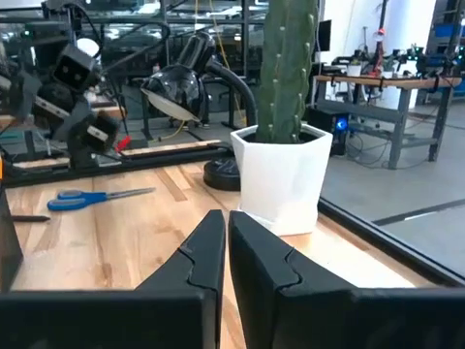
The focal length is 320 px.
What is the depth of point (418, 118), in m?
3.705
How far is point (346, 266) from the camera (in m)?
0.382
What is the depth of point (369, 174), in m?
2.573
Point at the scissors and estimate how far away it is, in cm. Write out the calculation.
Pixel: (73, 200)
Edge pixels: (48, 202), (142, 194)
Apparent size = sqrt((142 - 48)**2 + (202 - 194)**2) = 94 px
True size ~ 16.7 cm
Depth = focal length * true size / apparent size = 320 * 16.7 / 94 = 56.9 cm
